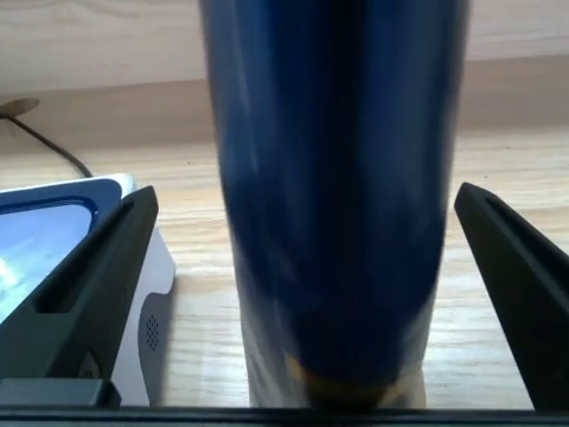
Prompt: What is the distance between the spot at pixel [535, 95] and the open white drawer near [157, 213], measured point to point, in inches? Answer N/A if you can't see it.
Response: N/A

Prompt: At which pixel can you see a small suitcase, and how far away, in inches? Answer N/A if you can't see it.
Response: N/A

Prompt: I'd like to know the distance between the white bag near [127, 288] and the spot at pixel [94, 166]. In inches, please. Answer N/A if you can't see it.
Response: N/A

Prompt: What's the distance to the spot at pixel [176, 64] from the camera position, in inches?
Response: 16.3 in.

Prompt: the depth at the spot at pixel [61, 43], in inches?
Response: 16.0 in.

